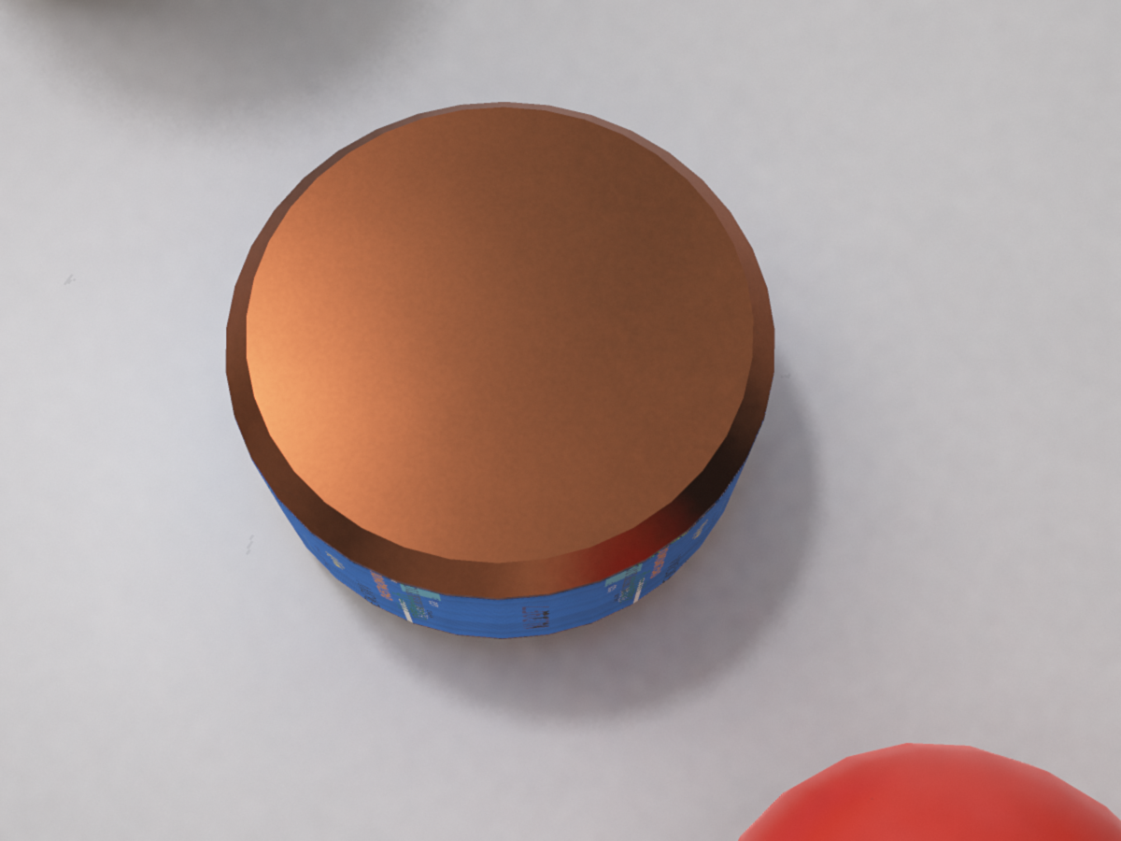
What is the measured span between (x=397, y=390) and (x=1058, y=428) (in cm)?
11.9

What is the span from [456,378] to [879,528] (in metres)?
0.08

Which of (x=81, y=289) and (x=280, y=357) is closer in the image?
(x=280, y=357)

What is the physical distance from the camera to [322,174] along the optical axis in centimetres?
20.0

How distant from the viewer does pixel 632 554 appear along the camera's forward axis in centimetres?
18.0

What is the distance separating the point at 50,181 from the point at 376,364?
0.09m

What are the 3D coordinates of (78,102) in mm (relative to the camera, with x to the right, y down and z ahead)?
(-95, -62, 246)

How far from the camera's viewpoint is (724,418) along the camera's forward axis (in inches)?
7.28

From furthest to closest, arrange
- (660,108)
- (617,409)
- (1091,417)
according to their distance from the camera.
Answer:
(660,108) > (1091,417) > (617,409)

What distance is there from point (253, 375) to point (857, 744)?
111 mm

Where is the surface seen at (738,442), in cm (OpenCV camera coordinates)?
(2.6, 0.3, 18.6)

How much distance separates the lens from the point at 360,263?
0.19 metres

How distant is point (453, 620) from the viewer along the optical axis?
0.19 meters

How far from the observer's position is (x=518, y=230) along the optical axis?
0.20 m

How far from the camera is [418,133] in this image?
20.3 centimetres

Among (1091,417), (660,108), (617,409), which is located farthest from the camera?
(660,108)

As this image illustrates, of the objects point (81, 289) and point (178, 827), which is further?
point (81, 289)

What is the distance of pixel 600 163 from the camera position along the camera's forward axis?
0.20 metres

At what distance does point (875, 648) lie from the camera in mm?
208

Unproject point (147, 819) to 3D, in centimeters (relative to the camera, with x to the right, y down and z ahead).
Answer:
(-6.4, 6.2, 19.6)

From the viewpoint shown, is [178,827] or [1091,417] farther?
[1091,417]

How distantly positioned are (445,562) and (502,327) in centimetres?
3.7
